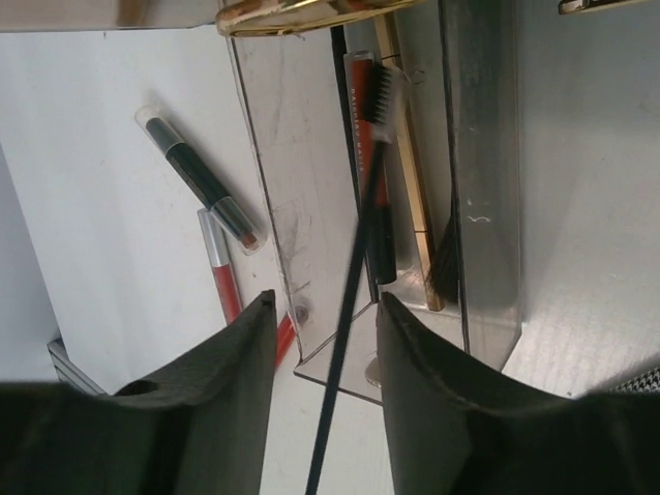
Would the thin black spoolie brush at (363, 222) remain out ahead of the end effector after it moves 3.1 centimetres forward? Yes.
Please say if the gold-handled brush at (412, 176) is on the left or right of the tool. right
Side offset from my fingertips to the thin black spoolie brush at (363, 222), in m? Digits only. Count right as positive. +0.016
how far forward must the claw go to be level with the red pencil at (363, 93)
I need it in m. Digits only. 0.084
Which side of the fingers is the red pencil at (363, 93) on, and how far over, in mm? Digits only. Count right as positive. +15
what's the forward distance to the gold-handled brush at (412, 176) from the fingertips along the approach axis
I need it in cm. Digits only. 6.4
